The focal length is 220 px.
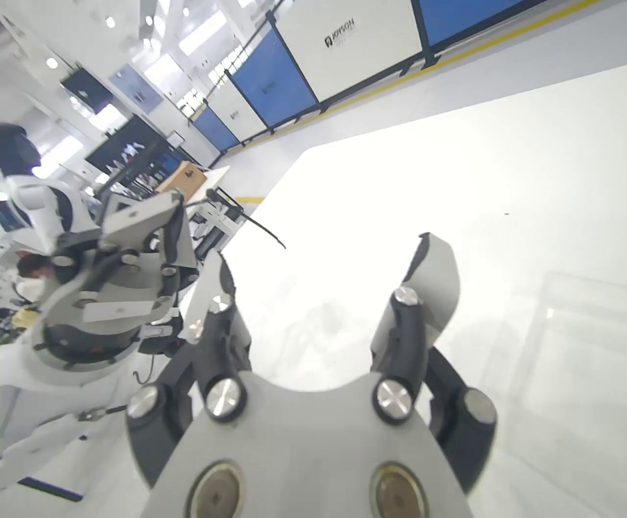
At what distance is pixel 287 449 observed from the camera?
0.049 meters

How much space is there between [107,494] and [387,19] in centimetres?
407.8

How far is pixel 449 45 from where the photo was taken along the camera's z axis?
6.206 ft

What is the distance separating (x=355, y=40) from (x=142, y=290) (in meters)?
2.853

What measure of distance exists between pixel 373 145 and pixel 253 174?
3159 millimetres

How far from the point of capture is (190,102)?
4.437 metres

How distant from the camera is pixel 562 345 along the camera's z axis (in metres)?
0.157

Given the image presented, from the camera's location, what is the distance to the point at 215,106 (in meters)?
4.024

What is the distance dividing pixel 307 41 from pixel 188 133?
3.327m

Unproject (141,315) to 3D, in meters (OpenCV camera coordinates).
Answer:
(-0.156, 0.060, 0.182)

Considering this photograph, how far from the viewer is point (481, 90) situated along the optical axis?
56.66 inches

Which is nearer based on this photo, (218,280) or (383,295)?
(218,280)

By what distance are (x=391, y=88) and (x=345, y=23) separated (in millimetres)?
713

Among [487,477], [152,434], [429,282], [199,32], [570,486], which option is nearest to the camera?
[152,434]

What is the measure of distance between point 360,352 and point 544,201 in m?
0.243

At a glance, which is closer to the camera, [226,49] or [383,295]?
[383,295]

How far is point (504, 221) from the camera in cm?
22.8

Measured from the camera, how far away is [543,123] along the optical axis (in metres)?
0.264

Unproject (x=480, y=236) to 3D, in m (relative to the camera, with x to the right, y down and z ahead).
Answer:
(0.164, -0.008, 0.233)

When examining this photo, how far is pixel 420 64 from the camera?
2.121 m

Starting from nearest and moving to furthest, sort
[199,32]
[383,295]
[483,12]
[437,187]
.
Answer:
[383,295]
[437,187]
[483,12]
[199,32]

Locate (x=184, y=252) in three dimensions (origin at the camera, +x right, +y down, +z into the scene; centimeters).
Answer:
(-10.2, 0.6, 15.5)
